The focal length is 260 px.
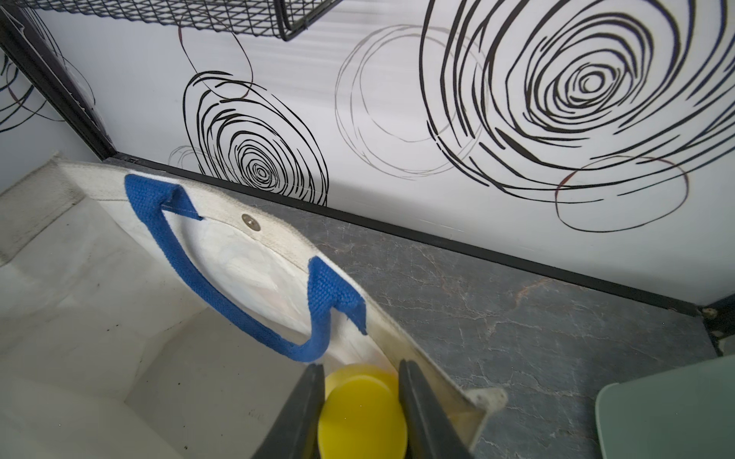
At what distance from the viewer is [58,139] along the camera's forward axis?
551 mm

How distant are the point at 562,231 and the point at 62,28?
894 mm

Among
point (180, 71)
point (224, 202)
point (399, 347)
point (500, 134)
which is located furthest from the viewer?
point (180, 71)

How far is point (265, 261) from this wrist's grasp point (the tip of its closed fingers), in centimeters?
13.4

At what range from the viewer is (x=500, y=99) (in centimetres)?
29.4

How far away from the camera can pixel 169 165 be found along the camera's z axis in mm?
608

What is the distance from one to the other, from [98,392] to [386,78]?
0.442 metres

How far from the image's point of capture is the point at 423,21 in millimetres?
270

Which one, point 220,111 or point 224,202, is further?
point 220,111

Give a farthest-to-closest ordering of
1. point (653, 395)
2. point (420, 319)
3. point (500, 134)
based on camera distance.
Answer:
point (420, 319), point (500, 134), point (653, 395)

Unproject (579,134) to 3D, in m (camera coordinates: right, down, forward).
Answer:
(0.247, -0.099, 0.288)

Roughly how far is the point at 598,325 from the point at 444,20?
406 mm

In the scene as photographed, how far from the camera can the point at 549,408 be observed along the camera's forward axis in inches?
11.43

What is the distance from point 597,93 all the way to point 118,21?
0.667 metres

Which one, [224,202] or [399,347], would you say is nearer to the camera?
[399,347]

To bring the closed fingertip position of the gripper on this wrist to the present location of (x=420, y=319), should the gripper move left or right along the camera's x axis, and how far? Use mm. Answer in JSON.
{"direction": "right", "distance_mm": 83}

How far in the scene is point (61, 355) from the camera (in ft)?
0.697

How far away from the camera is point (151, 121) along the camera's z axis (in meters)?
0.539

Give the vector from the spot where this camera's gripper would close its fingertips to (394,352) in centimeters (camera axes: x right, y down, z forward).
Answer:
(1.6, 0.3, 2.4)

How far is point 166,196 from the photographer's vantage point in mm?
172

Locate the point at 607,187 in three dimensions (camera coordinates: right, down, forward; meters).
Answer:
(0.304, -0.046, 0.315)

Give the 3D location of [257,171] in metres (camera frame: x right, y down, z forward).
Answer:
(-0.209, -0.108, 0.524)

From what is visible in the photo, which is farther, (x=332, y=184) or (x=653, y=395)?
(x=332, y=184)

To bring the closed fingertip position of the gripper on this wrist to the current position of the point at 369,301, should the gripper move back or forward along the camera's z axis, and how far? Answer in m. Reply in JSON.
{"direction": "forward", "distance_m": 0.024}

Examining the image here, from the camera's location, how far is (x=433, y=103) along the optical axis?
32.2cm

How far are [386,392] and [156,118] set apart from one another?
671 mm

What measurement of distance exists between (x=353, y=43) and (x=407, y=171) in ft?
0.580
